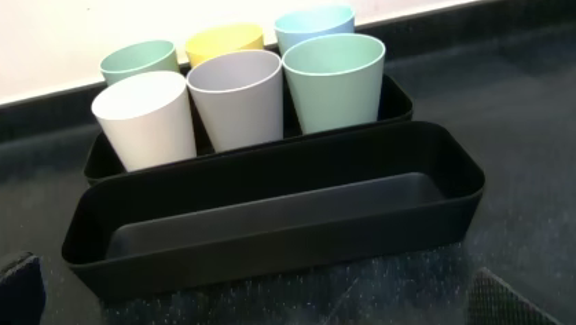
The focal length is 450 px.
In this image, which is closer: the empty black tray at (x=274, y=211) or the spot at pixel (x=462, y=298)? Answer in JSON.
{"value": "spot at pixel (x=462, y=298)"}
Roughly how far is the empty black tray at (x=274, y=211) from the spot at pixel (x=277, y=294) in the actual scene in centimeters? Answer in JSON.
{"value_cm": 7.5}
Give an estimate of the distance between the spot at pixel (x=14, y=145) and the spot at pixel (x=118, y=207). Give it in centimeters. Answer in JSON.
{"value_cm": 25.1}
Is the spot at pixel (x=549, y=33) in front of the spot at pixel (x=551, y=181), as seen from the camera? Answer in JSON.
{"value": false}
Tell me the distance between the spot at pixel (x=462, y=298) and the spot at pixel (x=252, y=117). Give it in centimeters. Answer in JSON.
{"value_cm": 17.9}
